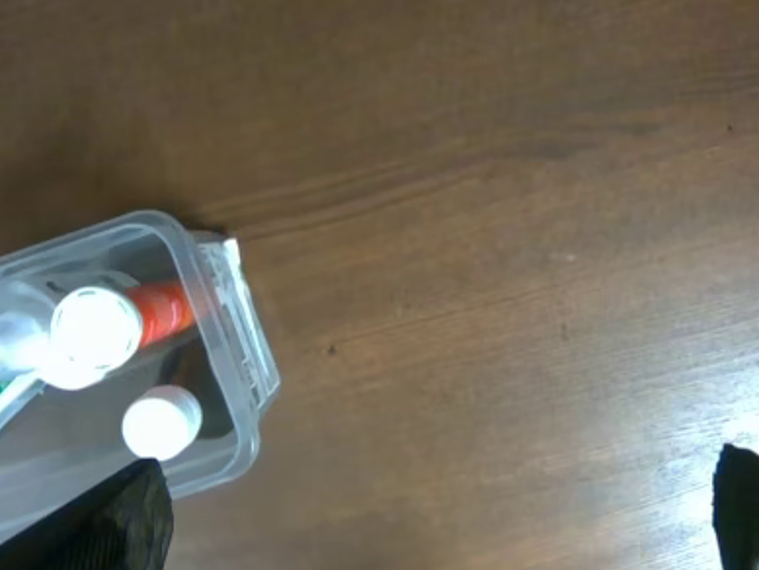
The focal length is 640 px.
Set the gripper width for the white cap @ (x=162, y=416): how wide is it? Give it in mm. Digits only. 34
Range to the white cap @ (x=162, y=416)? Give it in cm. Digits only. 28.3
